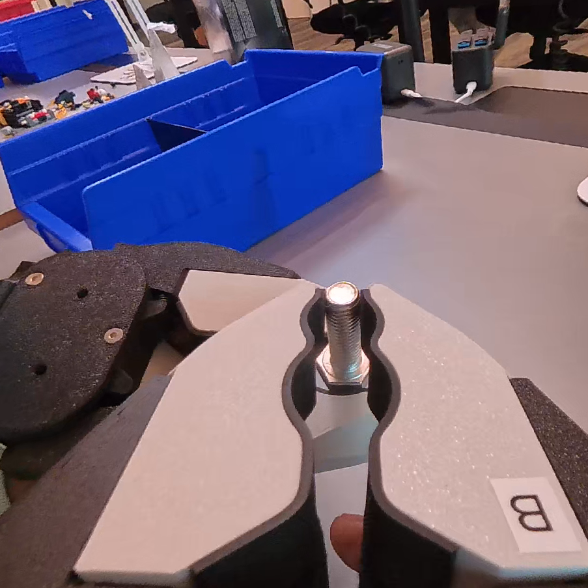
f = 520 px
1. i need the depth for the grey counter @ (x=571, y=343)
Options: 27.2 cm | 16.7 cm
27.2 cm
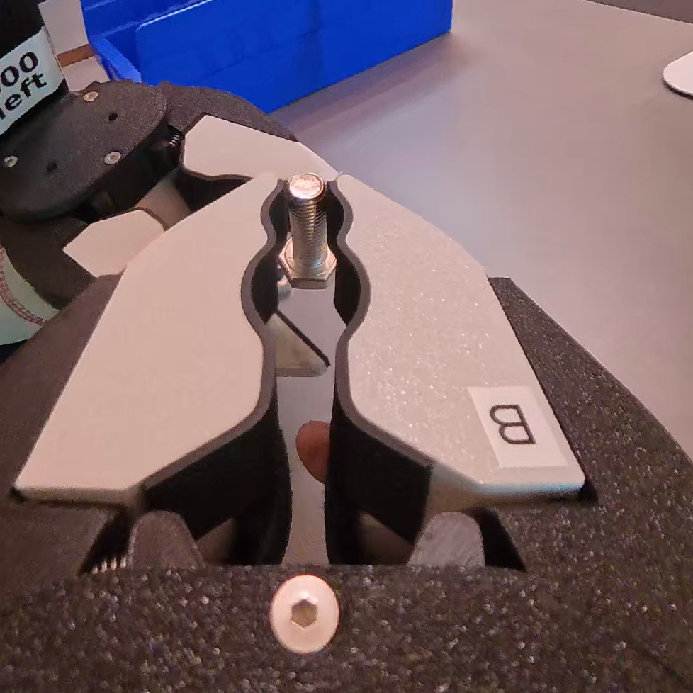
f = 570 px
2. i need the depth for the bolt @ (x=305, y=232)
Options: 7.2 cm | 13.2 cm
13.2 cm
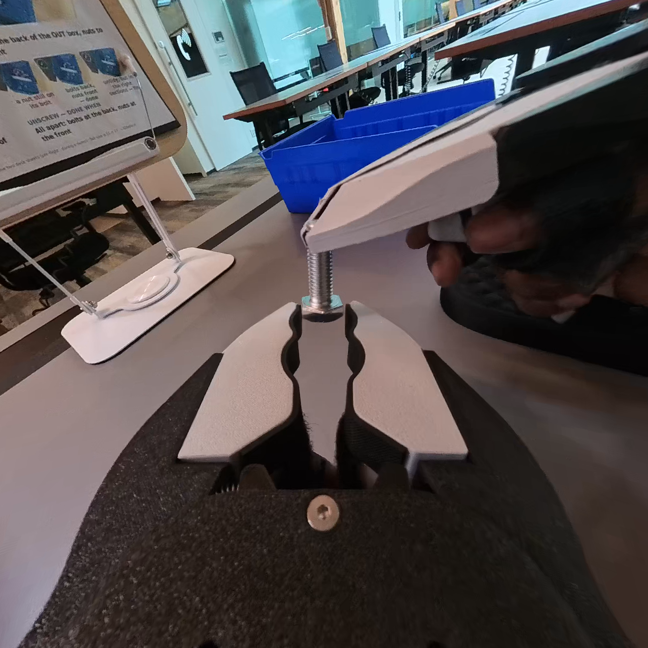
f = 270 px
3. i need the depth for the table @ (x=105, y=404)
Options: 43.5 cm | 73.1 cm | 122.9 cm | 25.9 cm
25.9 cm
